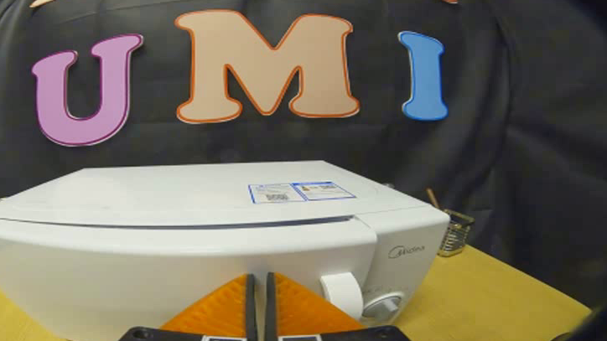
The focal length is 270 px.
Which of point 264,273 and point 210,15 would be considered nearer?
point 264,273

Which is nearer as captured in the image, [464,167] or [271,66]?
[271,66]

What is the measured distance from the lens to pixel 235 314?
8.7 centimetres

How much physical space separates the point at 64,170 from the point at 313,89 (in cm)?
56.5

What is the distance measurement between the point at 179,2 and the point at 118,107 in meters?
0.294

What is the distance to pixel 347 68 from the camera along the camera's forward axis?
1.685 feet

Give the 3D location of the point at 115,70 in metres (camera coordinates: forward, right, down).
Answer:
(0.404, -0.367, -0.234)

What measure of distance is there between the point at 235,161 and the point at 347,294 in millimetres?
405

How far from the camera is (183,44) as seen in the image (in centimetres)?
43.9

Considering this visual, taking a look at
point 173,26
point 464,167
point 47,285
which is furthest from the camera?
point 464,167

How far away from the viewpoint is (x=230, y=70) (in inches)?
18.02

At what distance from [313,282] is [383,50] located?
1.865ft

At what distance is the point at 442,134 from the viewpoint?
620 mm

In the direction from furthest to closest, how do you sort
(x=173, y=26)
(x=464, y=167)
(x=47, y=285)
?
(x=464, y=167) → (x=173, y=26) → (x=47, y=285)

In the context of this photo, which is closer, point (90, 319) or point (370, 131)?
point (90, 319)

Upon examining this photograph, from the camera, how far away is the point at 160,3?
40.9cm

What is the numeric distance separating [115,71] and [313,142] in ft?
1.439

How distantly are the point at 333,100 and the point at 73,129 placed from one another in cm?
54.6

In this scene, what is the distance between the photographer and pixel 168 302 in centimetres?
12.2

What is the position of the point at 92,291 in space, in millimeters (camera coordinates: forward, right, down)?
(108, -123, 85)

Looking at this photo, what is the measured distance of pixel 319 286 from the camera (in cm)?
14.6

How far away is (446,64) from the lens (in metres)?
0.587

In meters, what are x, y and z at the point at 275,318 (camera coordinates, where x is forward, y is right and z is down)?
(0.086, -0.008, 0.064)
